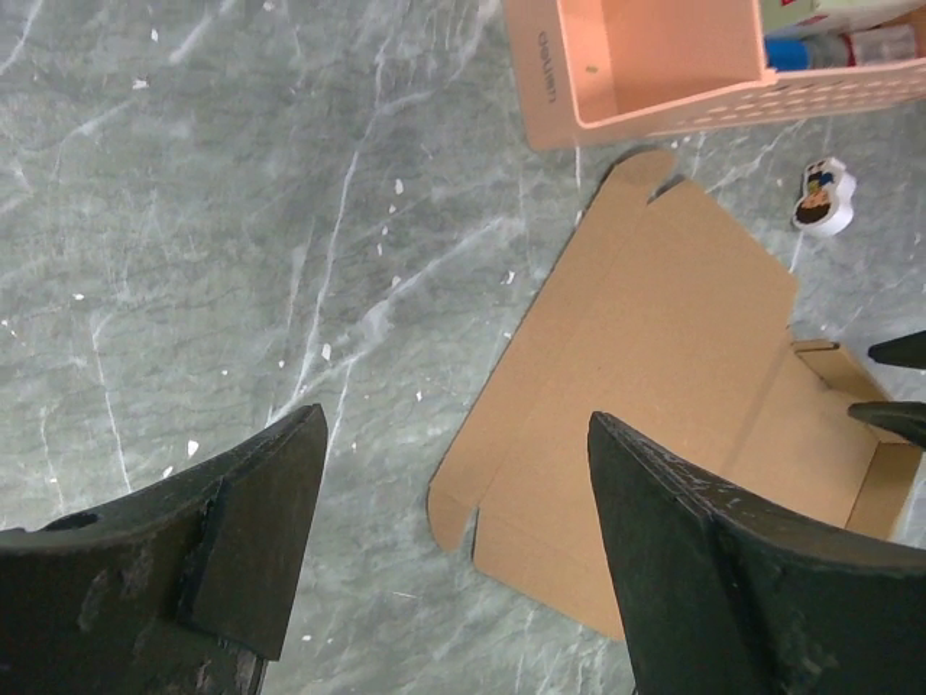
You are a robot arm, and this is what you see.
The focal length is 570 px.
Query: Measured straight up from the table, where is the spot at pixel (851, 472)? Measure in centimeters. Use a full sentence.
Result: Measured up from the table, the spot at pixel (851, 472) is at 0.0 centimetres.
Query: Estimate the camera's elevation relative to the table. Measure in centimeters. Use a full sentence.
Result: The lens's height over the table is 25.4 centimetres.
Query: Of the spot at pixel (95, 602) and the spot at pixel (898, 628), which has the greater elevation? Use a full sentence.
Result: Of the spot at pixel (95, 602) and the spot at pixel (898, 628), the spot at pixel (898, 628) is higher.
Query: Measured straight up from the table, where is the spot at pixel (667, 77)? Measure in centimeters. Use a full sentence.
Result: The spot at pixel (667, 77) is 3.9 centimetres above the table.
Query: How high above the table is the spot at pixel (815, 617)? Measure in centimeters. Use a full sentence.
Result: Measured up from the table, the spot at pixel (815, 617) is at 21.8 centimetres.
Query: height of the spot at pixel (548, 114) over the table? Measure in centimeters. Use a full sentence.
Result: The spot at pixel (548, 114) is 2.1 centimetres above the table.
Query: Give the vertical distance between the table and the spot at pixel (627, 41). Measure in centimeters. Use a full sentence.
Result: Relative to the table, the height of the spot at pixel (627, 41) is 1.6 centimetres.
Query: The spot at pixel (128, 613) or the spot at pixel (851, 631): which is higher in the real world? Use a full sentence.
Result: The one that's higher is the spot at pixel (851, 631).
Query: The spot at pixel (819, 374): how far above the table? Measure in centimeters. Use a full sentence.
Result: Measured up from the table, the spot at pixel (819, 374) is at 0.0 centimetres.
